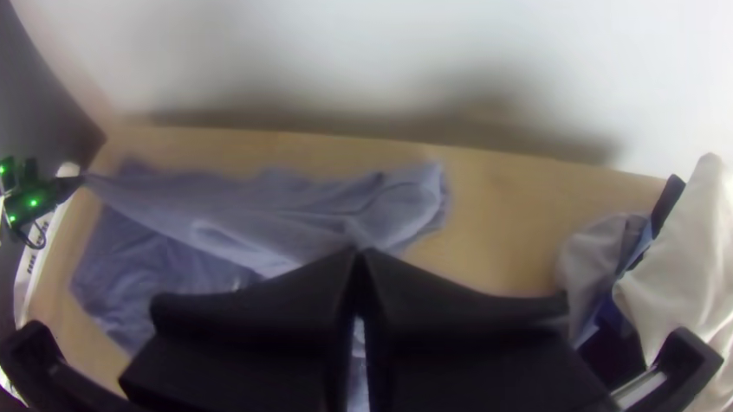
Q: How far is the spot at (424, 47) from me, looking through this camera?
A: The spot at (424, 47) sits about 34.8 cm away.
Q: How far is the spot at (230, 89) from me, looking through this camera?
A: The spot at (230, 89) sits about 51.9 cm away.
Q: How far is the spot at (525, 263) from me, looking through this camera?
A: The spot at (525, 263) sits about 24.2 cm away.
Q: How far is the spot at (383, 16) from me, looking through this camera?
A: The spot at (383, 16) sits about 32.1 cm away.
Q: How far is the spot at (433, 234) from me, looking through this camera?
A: The spot at (433, 234) sits about 27.5 cm away.
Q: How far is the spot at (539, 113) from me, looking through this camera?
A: The spot at (539, 113) sits about 37.9 cm away.
